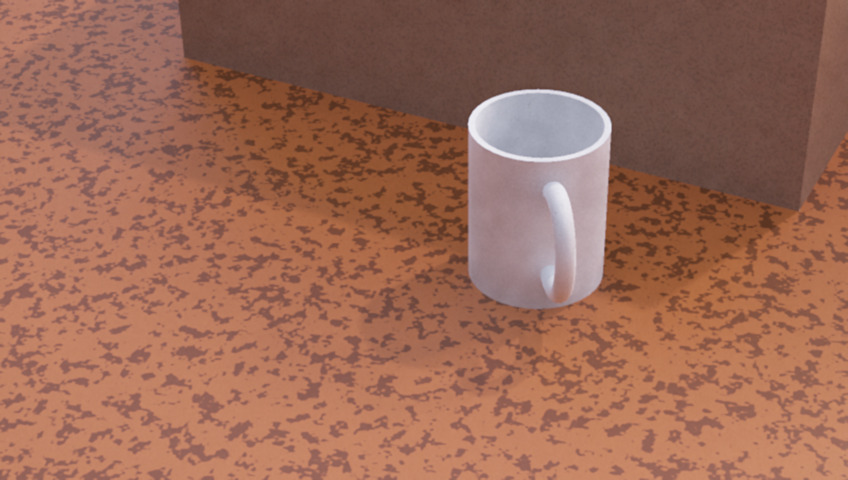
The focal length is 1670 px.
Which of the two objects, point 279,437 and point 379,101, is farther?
point 379,101

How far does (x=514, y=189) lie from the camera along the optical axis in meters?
0.80

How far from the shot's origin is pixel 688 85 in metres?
0.89

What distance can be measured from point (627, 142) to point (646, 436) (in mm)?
230

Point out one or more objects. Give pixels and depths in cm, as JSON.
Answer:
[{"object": "mug", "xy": [537, 197], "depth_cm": 79.5}]

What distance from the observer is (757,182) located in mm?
904

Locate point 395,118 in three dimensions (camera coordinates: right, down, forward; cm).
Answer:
(-1.7, -7.2, 99.0)

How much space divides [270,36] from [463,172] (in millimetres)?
163

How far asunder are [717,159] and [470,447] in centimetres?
25.4

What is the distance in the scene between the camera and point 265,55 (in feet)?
3.36

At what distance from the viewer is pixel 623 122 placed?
3.035ft

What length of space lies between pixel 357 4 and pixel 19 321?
0.28m

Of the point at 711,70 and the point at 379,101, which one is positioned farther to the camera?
the point at 379,101

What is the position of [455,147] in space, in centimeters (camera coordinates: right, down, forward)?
(1.8, -5.3, 96.2)

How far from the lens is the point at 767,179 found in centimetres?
90.0

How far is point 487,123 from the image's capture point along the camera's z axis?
0.83 metres

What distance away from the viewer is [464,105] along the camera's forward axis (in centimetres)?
97.1

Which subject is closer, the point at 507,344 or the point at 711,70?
the point at 507,344
